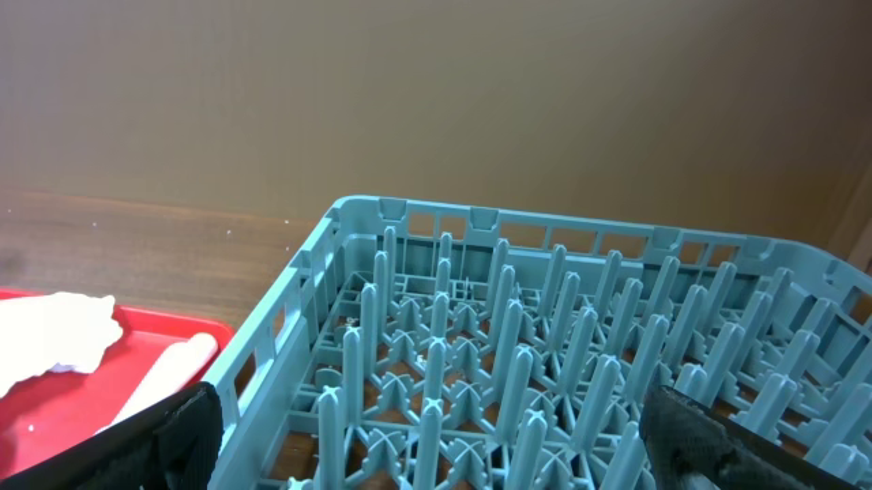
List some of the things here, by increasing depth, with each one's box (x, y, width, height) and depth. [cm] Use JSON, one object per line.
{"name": "red tray", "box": [0, 305, 234, 175], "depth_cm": 29.9}
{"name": "white plastic handle", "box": [109, 333, 109, 93], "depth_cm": 34.7}
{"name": "white cloth", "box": [0, 293, 123, 104], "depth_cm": 35.4}
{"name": "light blue dish rack", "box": [206, 196, 666, 294], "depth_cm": 38.3}

